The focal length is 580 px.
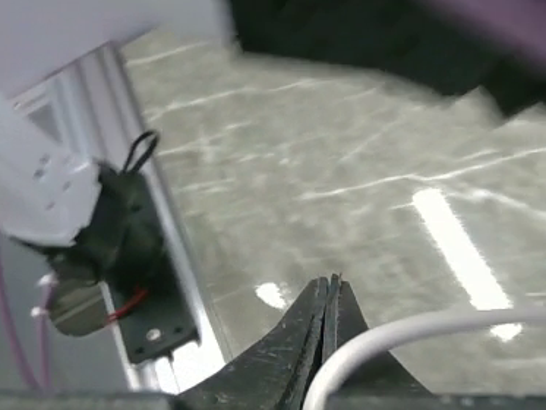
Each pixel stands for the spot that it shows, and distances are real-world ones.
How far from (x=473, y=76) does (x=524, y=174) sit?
15.11 inches

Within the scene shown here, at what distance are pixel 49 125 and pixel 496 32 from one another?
2.172ft

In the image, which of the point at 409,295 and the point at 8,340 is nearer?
the point at 409,295

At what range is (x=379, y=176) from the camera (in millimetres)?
541

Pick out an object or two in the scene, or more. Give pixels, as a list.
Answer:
- thin cable [485,318]

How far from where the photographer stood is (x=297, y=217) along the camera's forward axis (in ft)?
1.82

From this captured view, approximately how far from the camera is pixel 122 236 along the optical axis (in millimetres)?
500

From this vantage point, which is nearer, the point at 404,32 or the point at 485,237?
the point at 404,32

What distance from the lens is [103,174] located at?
463 millimetres

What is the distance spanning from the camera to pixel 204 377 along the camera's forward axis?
51.9 centimetres

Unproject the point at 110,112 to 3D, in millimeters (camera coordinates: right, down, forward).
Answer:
(-184, -106, 692)

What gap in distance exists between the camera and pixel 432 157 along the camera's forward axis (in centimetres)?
53.0

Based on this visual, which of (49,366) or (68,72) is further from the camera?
(68,72)

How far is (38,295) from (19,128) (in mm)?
292

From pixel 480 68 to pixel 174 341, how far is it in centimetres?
44.5

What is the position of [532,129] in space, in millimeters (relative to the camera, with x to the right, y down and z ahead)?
(238, -70, 506)

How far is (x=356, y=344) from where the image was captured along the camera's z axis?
92 millimetres

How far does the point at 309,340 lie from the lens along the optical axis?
0.328 ft
